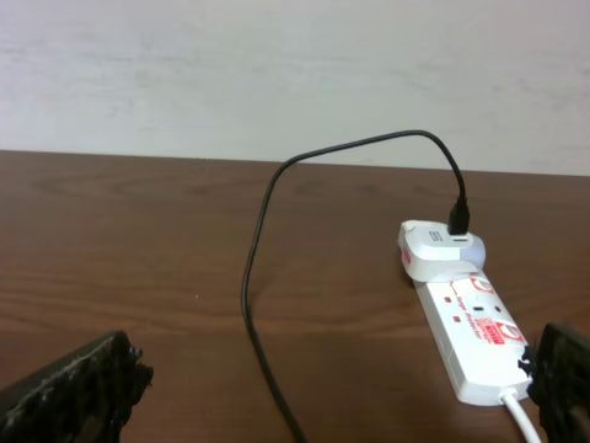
Compare the depth of the point at (358, 314) and the point at (525, 48); which is closer to the camera?
Answer: Weighing the point at (358, 314) against the point at (525, 48) for camera distance, the nearer is the point at (358, 314).
Estimate the distance between the camera and the point at (531, 297).
Answer: The point at (531, 297) appears at a camera distance of 36.1 cm.
How far away from the viewer does the point at (396, 90) sit?
Answer: The depth of the point at (396, 90) is 55.3 cm.
Estimate depth: the point at (427, 59).
Answer: Relative to the camera, the point at (427, 59) sits at a depth of 53.2 cm.
How far away from the viewer does the point at (416, 145) sit?
Answer: The z-distance from the camera to the point at (416, 145) is 59.6 cm.
Measure how far the point at (531, 297) and the point at (525, 48) are from each other.
Answer: distance from the point at (531, 297) to the point at (525, 48) is roughly 36.0 cm
